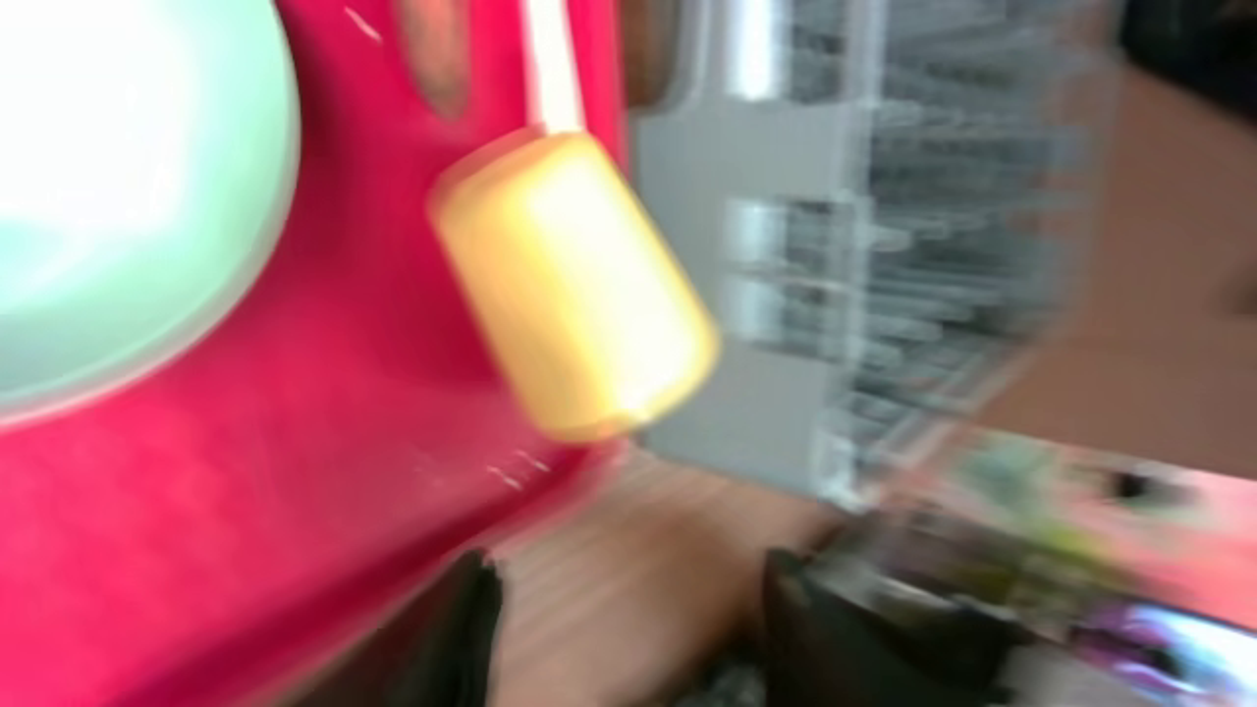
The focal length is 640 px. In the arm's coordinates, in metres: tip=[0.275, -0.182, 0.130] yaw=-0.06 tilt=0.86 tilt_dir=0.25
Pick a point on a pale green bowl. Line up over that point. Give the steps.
Pale green bowl: at (150, 128)
Where the gripper would land: (275, 394)
Offset right in the picture ≈ -0.022 m
Offset up in the picture ≈ 0.072 m
Picture right, in the arm's axes = (cos(yaw), sin(yaw)) = (cos(-0.06), sin(-0.06)) = (0.998, -0.060)
Picture up, in the arm's axes = (-sin(yaw), cos(yaw)) = (0.060, 0.998)
Move = offset right · picture right + offset up · picture up = -0.022 · (0.998, -0.060) + 0.072 · (0.060, 0.998) = (-0.018, 0.073) m
Goal = tip + move = (0.275, -0.182) + (-0.018, 0.073) = (0.257, -0.109) m
Length of the move = √((-0.018)² + 0.073²) = 0.075 m
Lined up already (within 0.02 m)? 0.075 ≥ 0.02, so no
